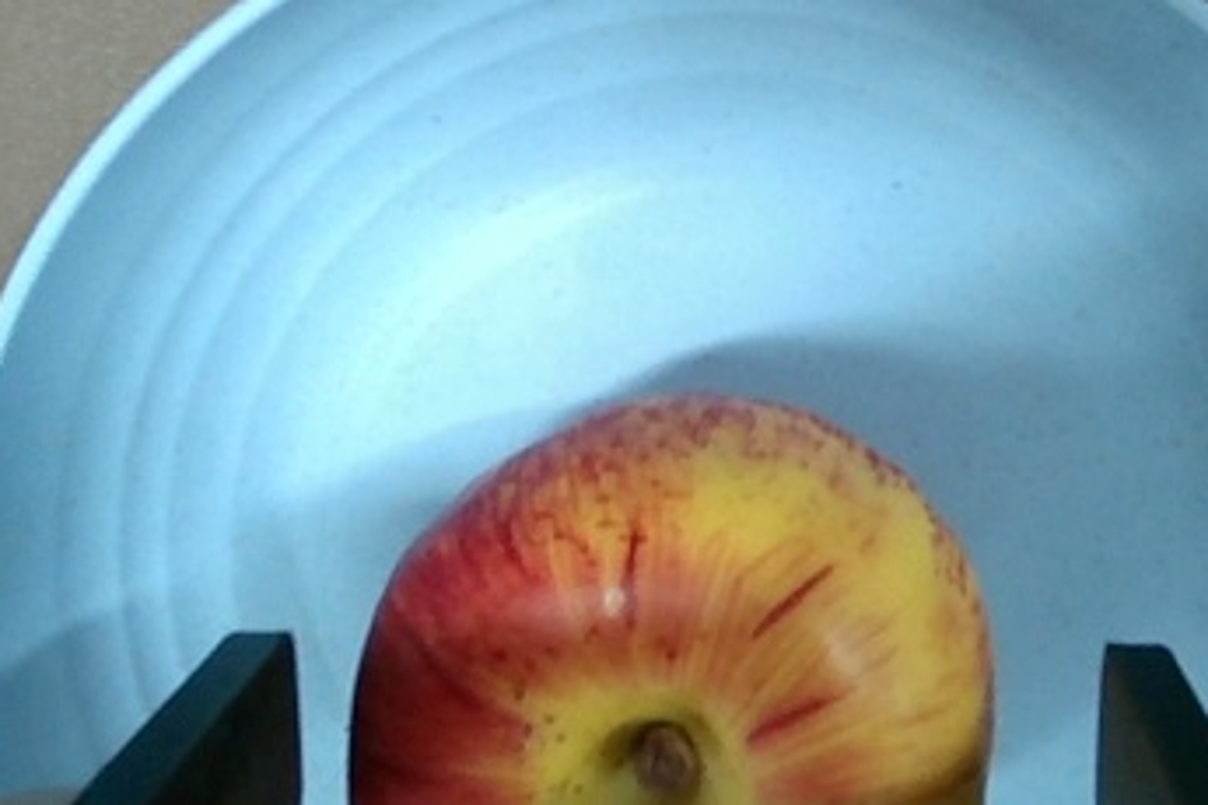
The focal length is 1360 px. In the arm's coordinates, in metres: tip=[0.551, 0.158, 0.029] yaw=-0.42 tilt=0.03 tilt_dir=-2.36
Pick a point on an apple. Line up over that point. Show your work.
Apple: at (674, 719)
Spot straight below the gripper: (703, 723)
Gap right in the image: about -0.001 m
Gap up in the image: about 0.013 m
Image right, in the arm's axes = (cos(yaw), sin(yaw)) = (cos(-0.42), sin(-0.42)) = (0.913, -0.408)
Image up, in the arm's axes = (-sin(yaw), cos(yaw)) = (0.408, 0.913)
Move = gap right * image right + gap up * image up = -0.001 * (0.913, -0.408) + 0.013 * (0.408, 0.913) = (0.004, 0.012) m
Goal = tip + move = (0.551, 0.158) + (0.004, 0.012) = (0.555, 0.170) m
Distance to move = sqrt(0.004^2 + 0.012^2) = 0.013 m
Lined up to begin with (within 0.02 m)? 0.013 < 0.02, so yes
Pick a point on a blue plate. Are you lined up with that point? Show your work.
Blue plate: at (852, 141)
Spot straight below the gripper: (703, 723)
Gap right in the image: about 0.020 m
Gap up in the image: about 0.068 m
Image right, in the arm's axes = (cos(yaw), sin(yaw)) = (cos(-0.42), sin(-0.42)) = (0.913, -0.408)
Image up, in the arm's axes = (-sin(yaw), cos(yaw)) = (0.408, 0.913)
Move = gap right * image right + gap up * image up = 0.020 * (0.913, -0.408) + 0.068 * (0.408, 0.913) = (0.046, 0.054) m
Goal = tip + move = (0.551, 0.158) + (0.046, 0.054) = (0.597, 0.212) m
Distance to move = sqrt(0.046^2 + 0.054^2) = 0.071 m
Lined up (within 0.02 m)? 0.071 >= 0.02, so no
